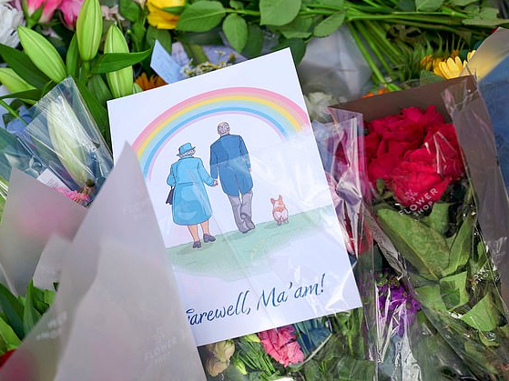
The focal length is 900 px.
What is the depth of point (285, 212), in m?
0.96
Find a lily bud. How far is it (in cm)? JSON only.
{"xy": [70, 141], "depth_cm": 104.7}
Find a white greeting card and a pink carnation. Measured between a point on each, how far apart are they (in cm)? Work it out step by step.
White greeting card: pixel (239, 197), depth ~ 97.6 cm
Pink carnation: pixel (281, 345), depth ~ 93.7 cm
Offset across the image ~ 15.8 cm
Depth offset = 97.6 - 93.7 = 3.9 cm
Distance = sqrt(offset across the image**2 + depth offset**2) = sqrt(15.8**2 + 3.9**2) = 16.3 cm
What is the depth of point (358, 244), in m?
0.96
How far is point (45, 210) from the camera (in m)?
0.91
